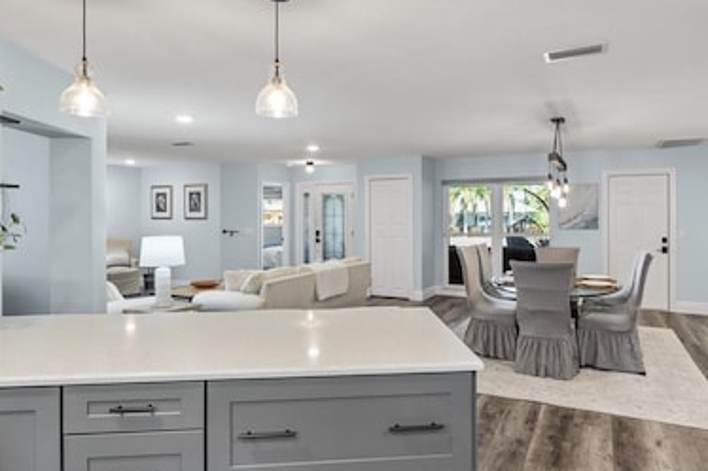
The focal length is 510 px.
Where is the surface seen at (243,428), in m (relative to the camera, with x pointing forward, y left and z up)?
(1.73, 0.36, -0.63)

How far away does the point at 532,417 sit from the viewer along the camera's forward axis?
3.53 metres

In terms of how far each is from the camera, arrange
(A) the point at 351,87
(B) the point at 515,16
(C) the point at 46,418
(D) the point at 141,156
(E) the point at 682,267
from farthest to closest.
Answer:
1. (D) the point at 141,156
2. (E) the point at 682,267
3. (A) the point at 351,87
4. (B) the point at 515,16
5. (C) the point at 46,418

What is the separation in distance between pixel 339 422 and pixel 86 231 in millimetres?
2653

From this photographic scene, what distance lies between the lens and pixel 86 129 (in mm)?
3525

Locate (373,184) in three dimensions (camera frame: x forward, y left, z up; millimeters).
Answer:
(8547, -360, 888)

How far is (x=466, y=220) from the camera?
845cm

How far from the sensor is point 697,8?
2235 millimetres

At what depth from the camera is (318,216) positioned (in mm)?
9889

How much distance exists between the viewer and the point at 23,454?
5.51ft

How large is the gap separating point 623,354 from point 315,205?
653 centimetres

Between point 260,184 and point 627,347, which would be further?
point 260,184

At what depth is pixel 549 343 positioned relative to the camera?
4.27 metres

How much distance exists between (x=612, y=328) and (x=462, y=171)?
4286 millimetres

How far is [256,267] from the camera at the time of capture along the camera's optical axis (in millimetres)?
9121

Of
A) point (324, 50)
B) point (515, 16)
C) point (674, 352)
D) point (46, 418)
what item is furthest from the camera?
point (674, 352)

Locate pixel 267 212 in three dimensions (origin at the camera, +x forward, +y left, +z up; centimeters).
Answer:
(969, 161, 46)

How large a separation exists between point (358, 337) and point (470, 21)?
5.32 ft

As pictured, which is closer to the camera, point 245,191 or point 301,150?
point 301,150

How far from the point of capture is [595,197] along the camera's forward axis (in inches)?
282

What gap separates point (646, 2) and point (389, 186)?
20.5ft

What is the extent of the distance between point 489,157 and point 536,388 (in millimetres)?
4669

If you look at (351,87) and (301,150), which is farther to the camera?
(301,150)
